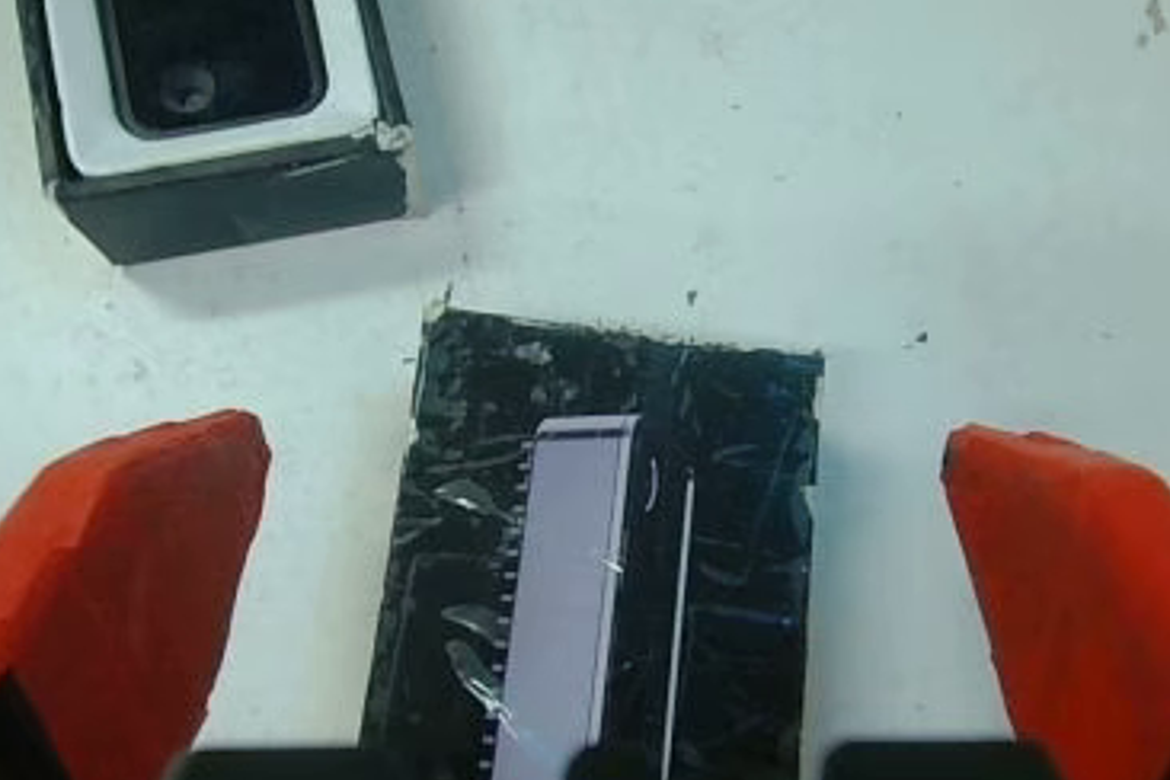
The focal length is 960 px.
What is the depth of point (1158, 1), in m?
0.176
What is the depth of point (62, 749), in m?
0.079
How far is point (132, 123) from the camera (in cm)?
13.7
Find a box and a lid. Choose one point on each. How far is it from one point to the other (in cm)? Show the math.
Box: pixel (62, 36), depth ≈ 13.7 cm
Lid: pixel (717, 477), depth ≈ 12.7 cm
Gap in the image plane ≈ 11.3 cm
Depth gap = 13.7 − 12.7 = 1.0 cm
Straight-line distance = √(gap in the image plane² + depth gap²) = √(11.3² + 1.0²) = 11.3 cm
